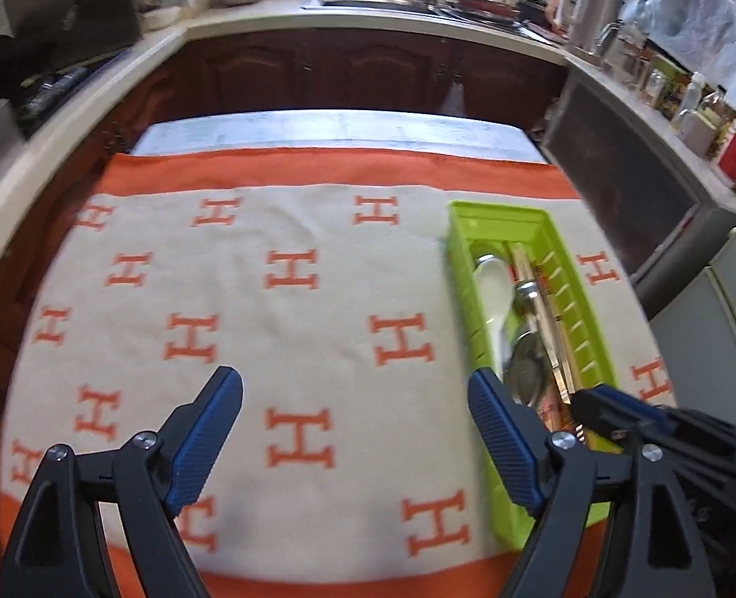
**Under 80cm from the camera, the tray near (476, 225)?**
Yes

**If I'm looking through this camera, how far away is pixel (501, 509) (cm)?**
Maybe 18.4cm.

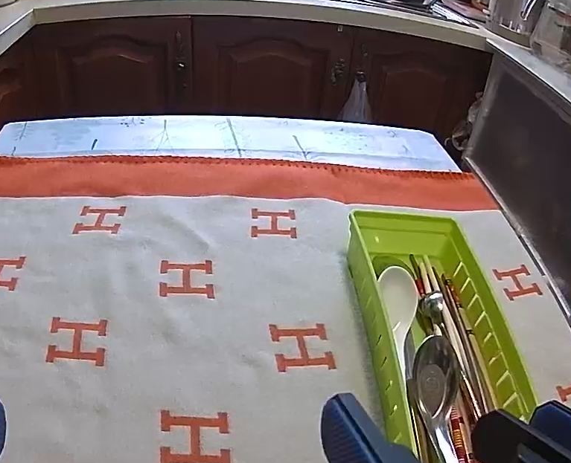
**Under 50cm from the camera, the cloth near (103, 365)?**
Yes

**If I'm looking through this camera, how far away is pixel (462, 302) (cm)?**
Maybe 40.3cm.

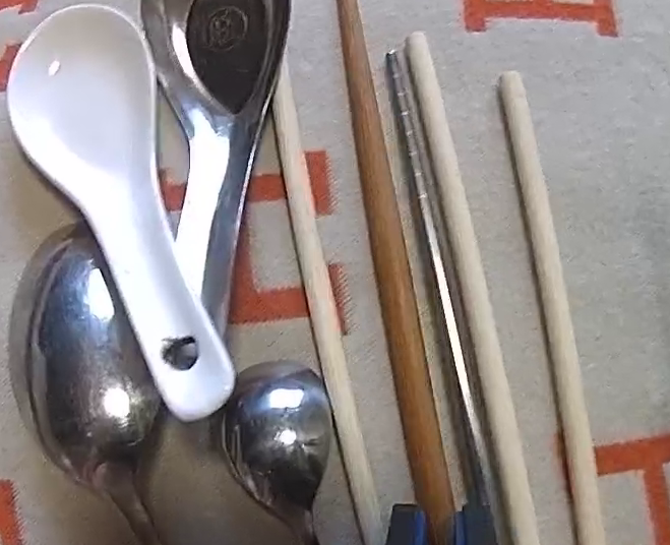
**Under 18cm from the camera, pixel (306, 281)?**
Yes

**If I'm looking through this camera, how far away is the wooden chopstick near (387, 263) (cm)?**
Maybe 13.8cm.

